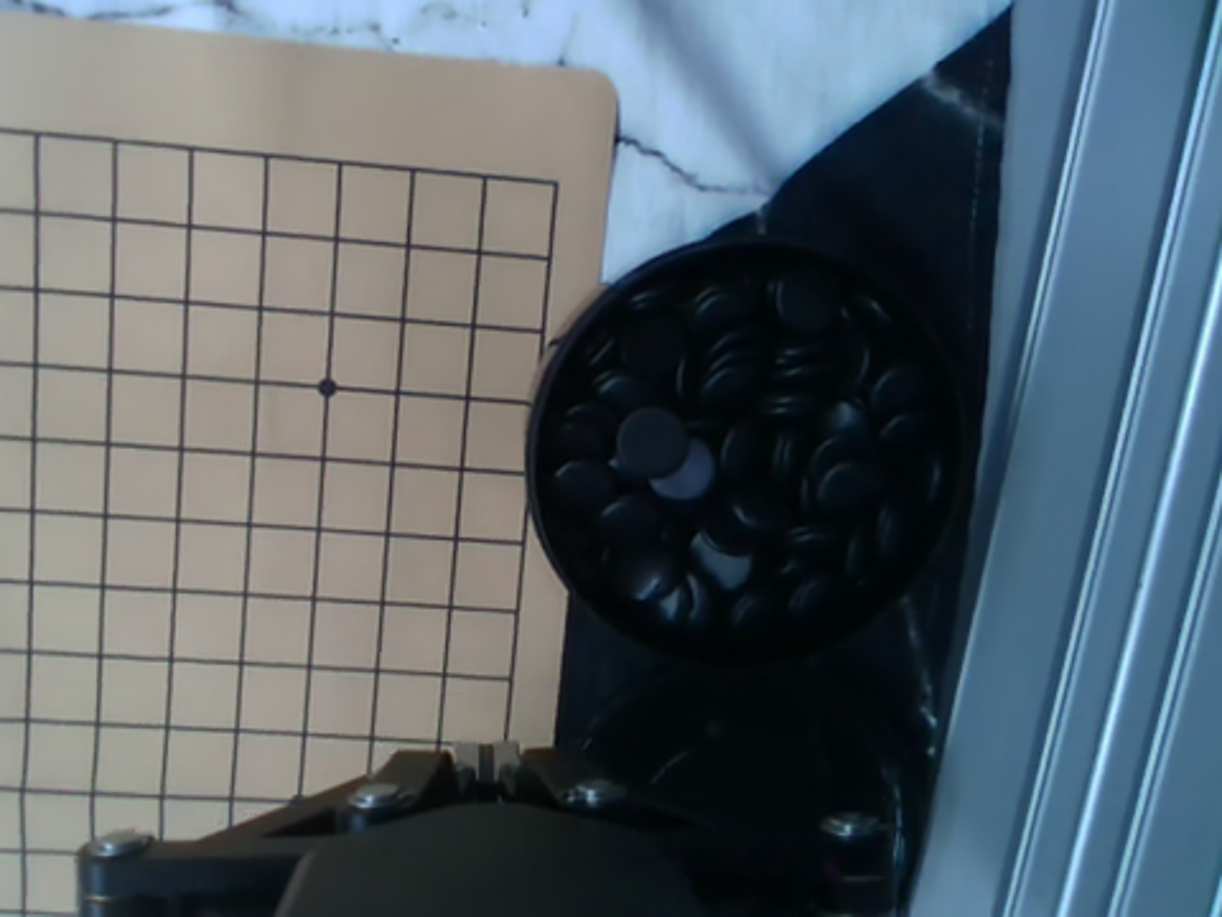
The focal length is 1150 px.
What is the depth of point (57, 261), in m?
0.354
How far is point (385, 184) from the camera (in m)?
0.357
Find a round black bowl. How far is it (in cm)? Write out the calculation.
Location: (747, 436)
Endpoints: (528, 452), (966, 452)
Span in the image = 966 - 528 = 438 px
Physical span ≈ 12.9 cm
Distance from the camera = focal length * physical span / span in the image = 1150 * 12.9 / 438 = 33.9 cm
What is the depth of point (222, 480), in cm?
37.0
